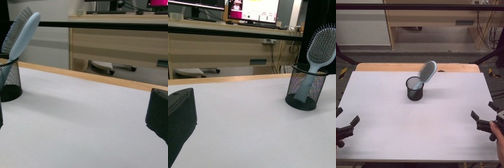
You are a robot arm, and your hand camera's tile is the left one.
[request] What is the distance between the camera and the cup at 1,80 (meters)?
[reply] 0.323 m or so.
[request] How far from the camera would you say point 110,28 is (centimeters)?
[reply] Its depth is about 106.8 cm.
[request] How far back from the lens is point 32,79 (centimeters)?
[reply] Close to 46.7 cm.
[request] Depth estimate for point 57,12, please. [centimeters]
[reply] Around 142.3 cm.
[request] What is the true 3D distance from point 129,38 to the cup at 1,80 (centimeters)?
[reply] It comes to 124.9 cm.
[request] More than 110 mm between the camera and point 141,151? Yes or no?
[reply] yes
